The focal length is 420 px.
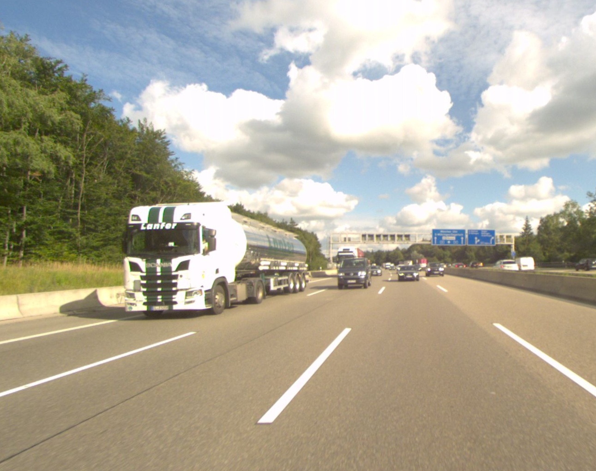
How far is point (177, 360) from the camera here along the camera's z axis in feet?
27.7

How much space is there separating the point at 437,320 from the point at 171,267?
820cm

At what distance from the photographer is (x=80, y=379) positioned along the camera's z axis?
7553 mm

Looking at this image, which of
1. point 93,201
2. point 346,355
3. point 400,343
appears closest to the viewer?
point 346,355

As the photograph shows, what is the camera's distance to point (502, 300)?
15326 mm

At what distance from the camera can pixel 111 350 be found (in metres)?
10.1

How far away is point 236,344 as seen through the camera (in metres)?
9.59

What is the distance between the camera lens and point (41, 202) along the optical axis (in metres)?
44.3

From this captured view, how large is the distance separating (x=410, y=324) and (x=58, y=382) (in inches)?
280

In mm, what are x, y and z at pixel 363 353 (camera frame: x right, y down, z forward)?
(1275, 2206, 7663)

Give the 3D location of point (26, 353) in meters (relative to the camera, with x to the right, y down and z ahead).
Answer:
(-5.40, 2.54, 10.50)

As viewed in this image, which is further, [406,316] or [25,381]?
[406,316]

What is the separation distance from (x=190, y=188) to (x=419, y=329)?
255 feet

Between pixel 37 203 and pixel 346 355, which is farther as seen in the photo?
pixel 37 203

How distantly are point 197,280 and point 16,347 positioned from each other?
14.1 ft

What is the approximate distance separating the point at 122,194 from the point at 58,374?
54460 mm

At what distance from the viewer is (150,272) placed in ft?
46.9

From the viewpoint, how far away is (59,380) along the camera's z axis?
24.9 ft

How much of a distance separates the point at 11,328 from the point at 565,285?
1905cm

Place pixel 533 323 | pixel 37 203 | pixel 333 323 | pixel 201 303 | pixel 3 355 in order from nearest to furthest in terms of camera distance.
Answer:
1. pixel 533 323
2. pixel 3 355
3. pixel 333 323
4. pixel 201 303
5. pixel 37 203

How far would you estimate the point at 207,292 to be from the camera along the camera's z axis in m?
14.2

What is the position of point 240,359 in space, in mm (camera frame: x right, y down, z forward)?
(-928, 2281, 8045)
